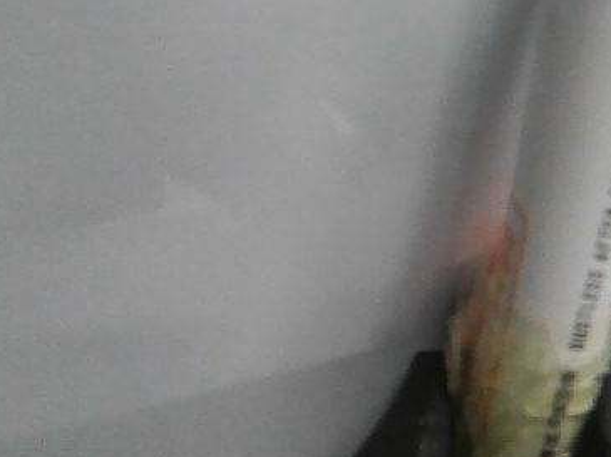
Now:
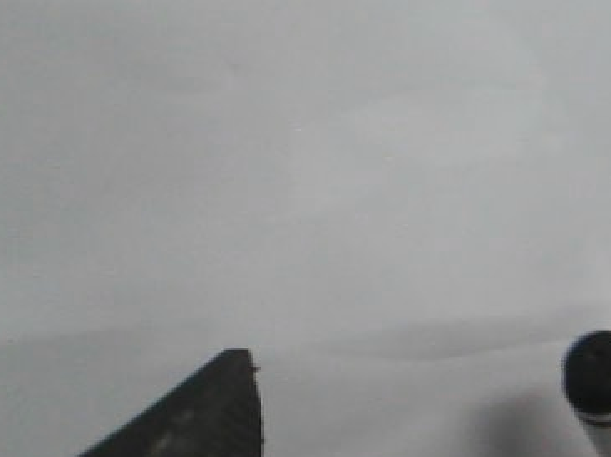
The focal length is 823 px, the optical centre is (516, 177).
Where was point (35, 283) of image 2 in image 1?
out of view
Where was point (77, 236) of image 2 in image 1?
out of view
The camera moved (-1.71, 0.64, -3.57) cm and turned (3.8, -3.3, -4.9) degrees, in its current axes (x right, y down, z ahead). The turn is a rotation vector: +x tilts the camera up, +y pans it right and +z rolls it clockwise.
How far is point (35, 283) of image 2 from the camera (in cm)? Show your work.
Match in image 1: out of view, so can't triangulate
Estimated depth ~ 14.2 cm
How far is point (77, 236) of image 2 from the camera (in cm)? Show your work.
Match in image 1: out of view, so can't triangulate
Estimated depth ~ 14.2 cm
